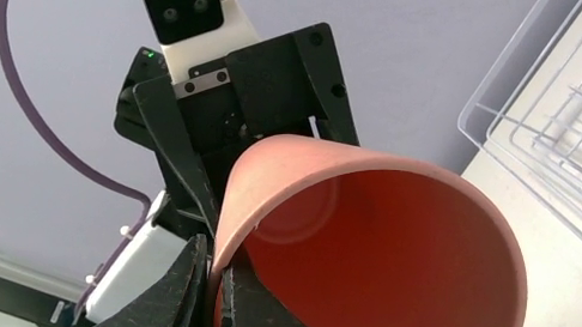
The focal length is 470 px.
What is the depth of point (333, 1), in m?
0.66
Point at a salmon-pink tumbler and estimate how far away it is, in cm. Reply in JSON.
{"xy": [370, 242], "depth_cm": 20.1}
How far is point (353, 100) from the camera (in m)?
0.72
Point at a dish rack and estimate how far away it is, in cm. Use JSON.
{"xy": [549, 135], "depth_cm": 58.4}
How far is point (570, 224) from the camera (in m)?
0.50
